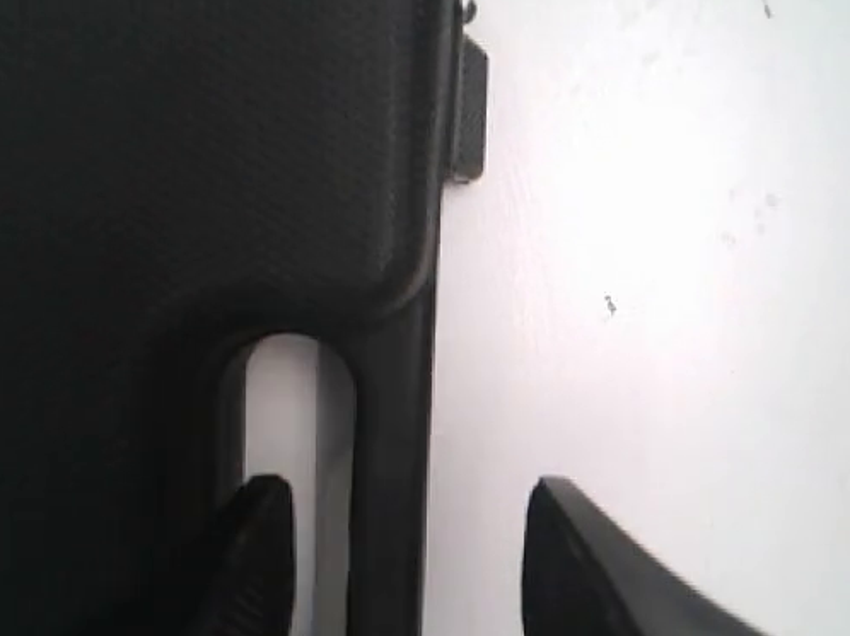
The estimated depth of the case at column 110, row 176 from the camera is 5.2 inches.
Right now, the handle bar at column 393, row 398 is 1.6 inches from the gripper tips.
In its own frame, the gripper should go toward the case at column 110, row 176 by 1.8 inches left and 2.1 inches up.
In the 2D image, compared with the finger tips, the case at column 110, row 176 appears higher.
